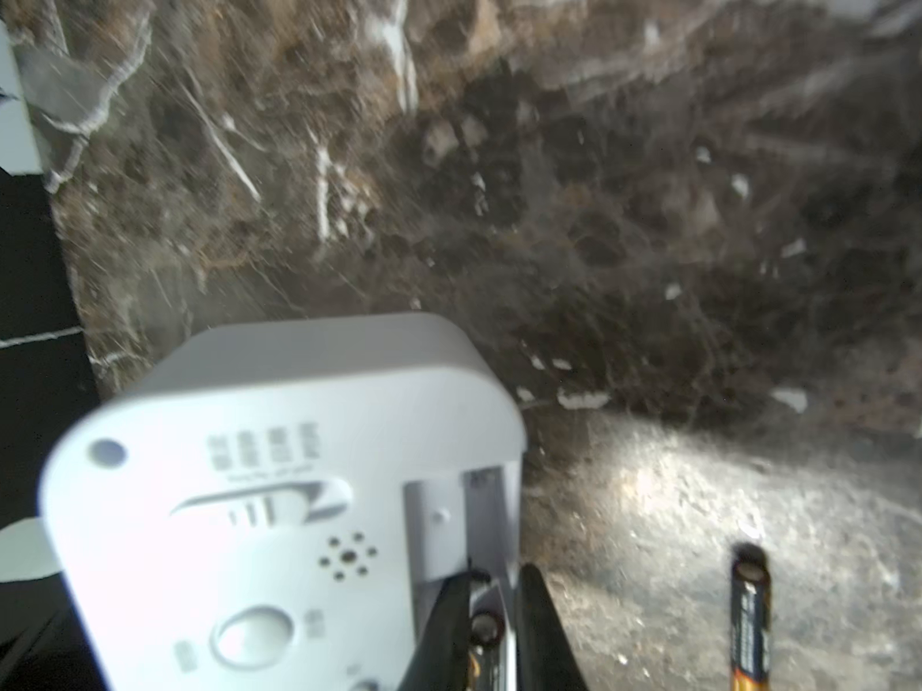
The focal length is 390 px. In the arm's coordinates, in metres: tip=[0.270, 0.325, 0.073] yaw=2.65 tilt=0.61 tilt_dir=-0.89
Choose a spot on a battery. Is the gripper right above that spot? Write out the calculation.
Battery: at (749, 574)
Where the gripper would land: (491, 576)
Gap right in the image ~ 0.056 m
Gap up in the image ~ -0.013 m
Image right, in the arm's axes = (cos(yaw), sin(yaw)) = (cos(2.65), sin(2.65)) = (-0.882, 0.472)
Image up, in the arm's axes = (-sin(yaw), cos(yaw)) = (-0.472, -0.882)
Move = gap right * image right + gap up * image up = 0.056 * (-0.882, 0.472) + (-0.013) * (-0.472, -0.882) = (-0.043, 0.038) m
Target = tip + move = (0.270, 0.325) + (-0.043, 0.038) = (0.227, 0.363) m
Length of the move = sqrt((-0.043)**2 + 0.038**2) = 0.057 m
Lined up (within 0.02 m)? 0.057 >= 0.02, so no
